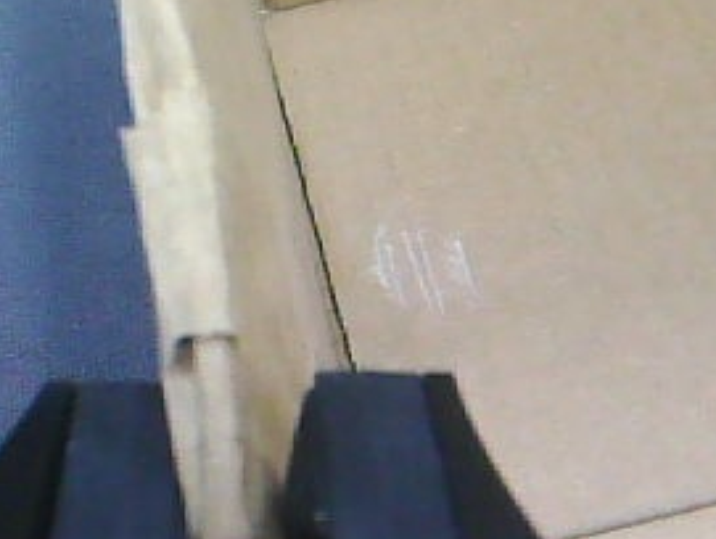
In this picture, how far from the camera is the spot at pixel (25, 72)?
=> 44.1 cm
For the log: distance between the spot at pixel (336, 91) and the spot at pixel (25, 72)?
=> 15.5 cm
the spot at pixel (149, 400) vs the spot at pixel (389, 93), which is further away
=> the spot at pixel (389, 93)
